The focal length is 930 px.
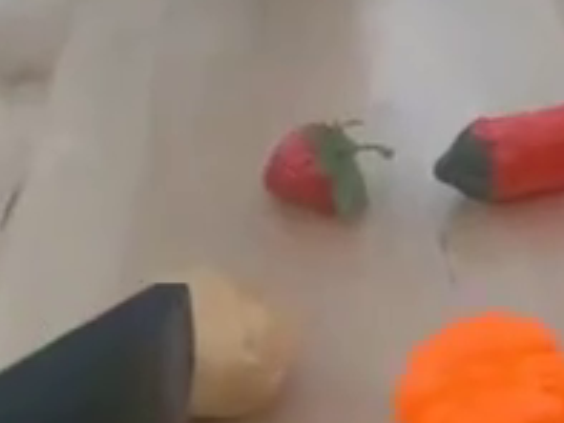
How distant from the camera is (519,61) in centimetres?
40.3

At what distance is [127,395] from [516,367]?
0.166 meters

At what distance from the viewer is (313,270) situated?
1.071 ft

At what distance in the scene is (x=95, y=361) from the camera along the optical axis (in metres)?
0.087

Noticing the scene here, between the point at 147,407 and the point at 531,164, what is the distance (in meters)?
0.250

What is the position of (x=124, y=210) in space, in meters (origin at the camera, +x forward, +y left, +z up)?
(0.364, 0.060, 0.001)

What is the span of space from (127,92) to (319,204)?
129 millimetres

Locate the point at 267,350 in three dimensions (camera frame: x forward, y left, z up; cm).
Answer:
(26.8, 0.3, -4.0)

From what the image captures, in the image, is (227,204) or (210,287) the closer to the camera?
(210,287)

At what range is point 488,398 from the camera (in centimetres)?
23.3

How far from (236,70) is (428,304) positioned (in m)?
0.167

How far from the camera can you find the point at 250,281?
32.7 centimetres

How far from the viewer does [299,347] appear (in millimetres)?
302

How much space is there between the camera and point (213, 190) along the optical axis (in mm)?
365

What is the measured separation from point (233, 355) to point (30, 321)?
3.80 inches

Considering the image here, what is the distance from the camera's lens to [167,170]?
1.240ft

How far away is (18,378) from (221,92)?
337mm

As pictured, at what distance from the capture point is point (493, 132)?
0.323 meters

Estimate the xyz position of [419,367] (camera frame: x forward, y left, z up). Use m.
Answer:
(0.249, -0.038, -0.042)
